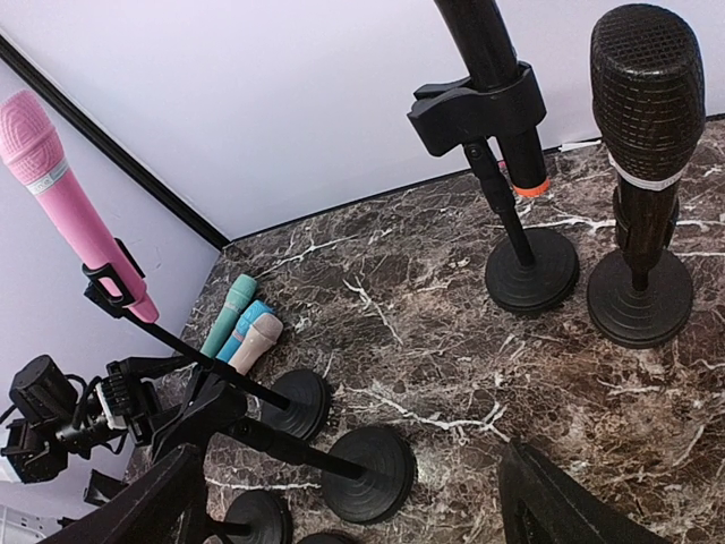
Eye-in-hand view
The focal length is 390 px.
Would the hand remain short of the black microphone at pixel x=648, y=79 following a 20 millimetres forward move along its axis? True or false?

true

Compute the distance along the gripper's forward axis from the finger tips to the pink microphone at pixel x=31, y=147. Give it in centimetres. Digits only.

14.5

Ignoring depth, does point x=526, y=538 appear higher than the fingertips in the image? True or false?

false

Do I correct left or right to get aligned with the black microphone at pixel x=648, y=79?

right

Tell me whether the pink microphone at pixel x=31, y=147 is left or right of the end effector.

left

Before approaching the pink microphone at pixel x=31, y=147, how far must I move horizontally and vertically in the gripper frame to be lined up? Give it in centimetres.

21.7 left and 8.1 up

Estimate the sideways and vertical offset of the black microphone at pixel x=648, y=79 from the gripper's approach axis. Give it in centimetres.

8.4 right and 10.3 up

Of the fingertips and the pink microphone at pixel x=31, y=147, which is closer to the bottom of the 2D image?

the fingertips

